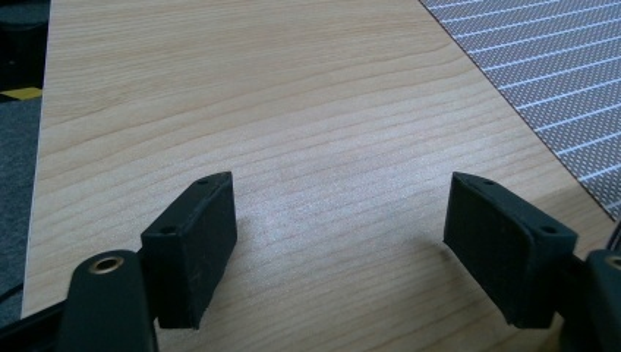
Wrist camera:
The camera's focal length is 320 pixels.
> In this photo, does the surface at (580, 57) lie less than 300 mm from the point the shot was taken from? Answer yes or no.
yes
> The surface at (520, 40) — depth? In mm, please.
~166 mm
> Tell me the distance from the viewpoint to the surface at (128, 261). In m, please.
~0.061 m
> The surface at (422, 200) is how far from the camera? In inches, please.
~4.6 in
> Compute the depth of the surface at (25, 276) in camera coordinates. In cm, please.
~9.6 cm
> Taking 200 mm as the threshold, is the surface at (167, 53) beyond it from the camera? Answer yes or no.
no
